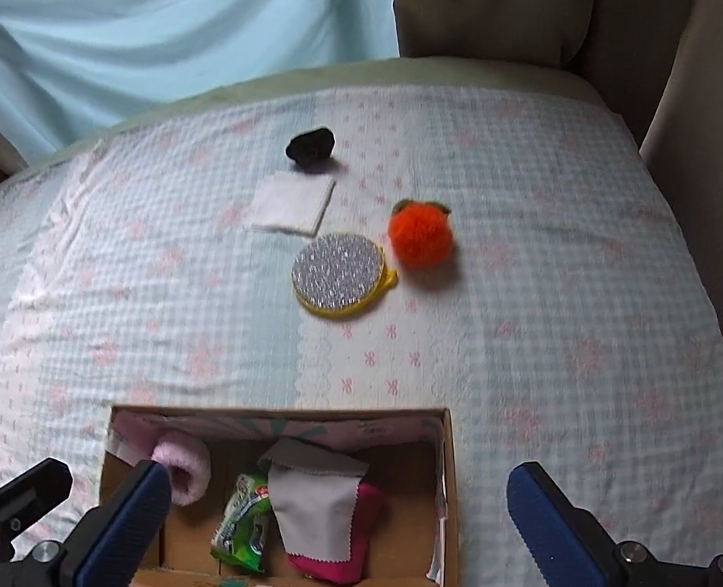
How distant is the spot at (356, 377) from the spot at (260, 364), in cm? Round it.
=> 11
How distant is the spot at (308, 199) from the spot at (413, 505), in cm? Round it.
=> 40
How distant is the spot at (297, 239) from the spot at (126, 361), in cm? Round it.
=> 28
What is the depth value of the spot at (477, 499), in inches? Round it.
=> 13
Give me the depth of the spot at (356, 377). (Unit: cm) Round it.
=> 41
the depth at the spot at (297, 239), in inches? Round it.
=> 20
